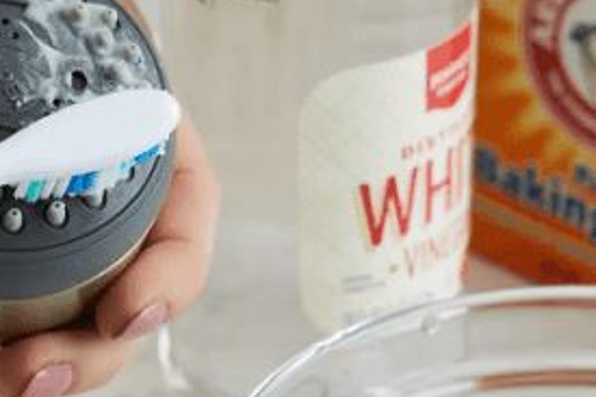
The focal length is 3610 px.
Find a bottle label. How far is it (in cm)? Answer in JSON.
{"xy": [386, 183], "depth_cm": 97.0}
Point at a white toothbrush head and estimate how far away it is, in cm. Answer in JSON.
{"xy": [94, 144], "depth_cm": 84.1}
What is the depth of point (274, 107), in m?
1.02
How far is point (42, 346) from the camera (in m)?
0.90
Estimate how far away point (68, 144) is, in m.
0.84
